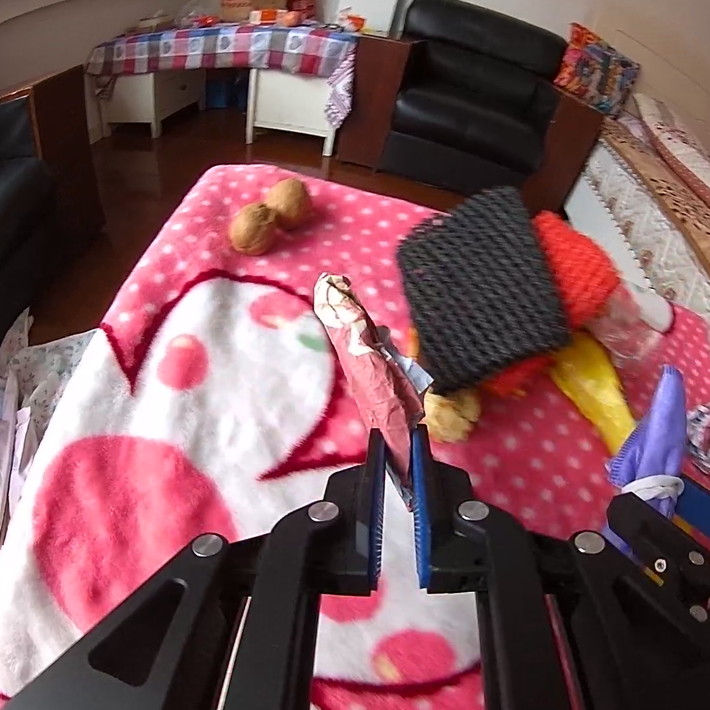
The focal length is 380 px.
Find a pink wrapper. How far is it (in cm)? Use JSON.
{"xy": [387, 400], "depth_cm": 11.6}
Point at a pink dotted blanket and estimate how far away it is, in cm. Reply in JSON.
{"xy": [206, 411], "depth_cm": 16.6}
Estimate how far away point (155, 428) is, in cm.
15.1
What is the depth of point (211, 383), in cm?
17.5
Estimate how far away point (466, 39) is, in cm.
128.0
